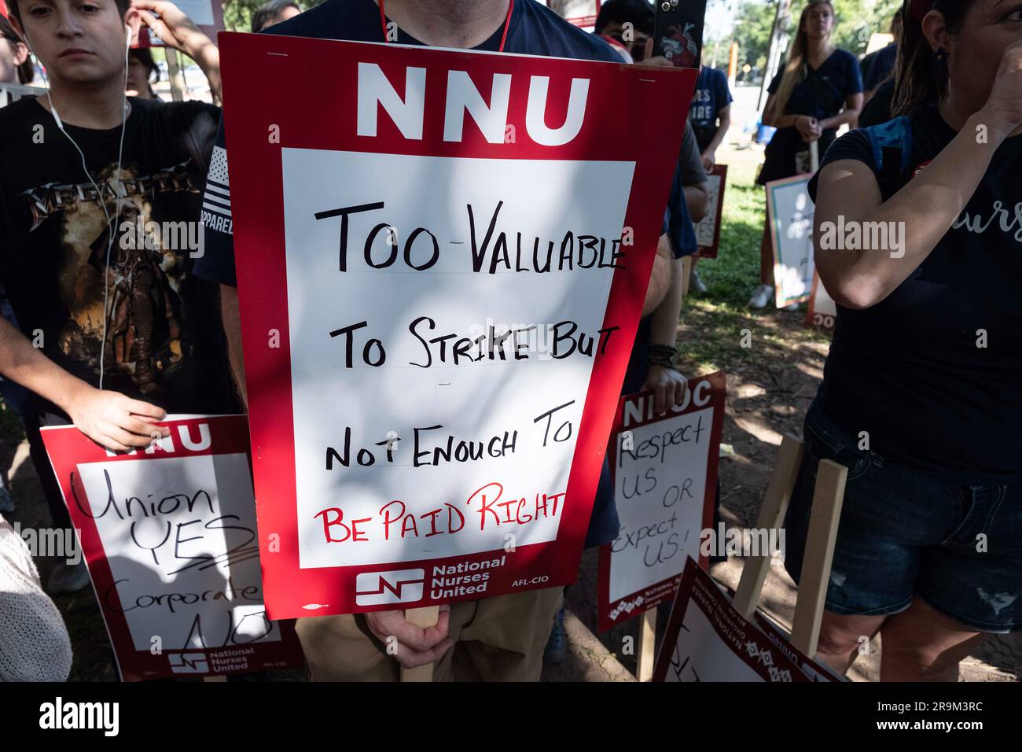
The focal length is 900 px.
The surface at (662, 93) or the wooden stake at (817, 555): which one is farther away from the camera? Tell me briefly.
My answer is the wooden stake at (817, 555).
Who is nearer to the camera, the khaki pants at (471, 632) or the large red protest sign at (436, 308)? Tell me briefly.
The large red protest sign, I think.
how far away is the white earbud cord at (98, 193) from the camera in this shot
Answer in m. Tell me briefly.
Close to 1.417 metres.
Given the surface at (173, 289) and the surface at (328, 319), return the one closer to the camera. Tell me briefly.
The closer one is the surface at (328, 319).
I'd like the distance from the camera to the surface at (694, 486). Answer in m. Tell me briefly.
Estimated at 1.690 metres.
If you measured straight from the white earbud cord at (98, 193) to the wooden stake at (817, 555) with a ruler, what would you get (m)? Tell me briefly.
Looks like 1.197 metres.
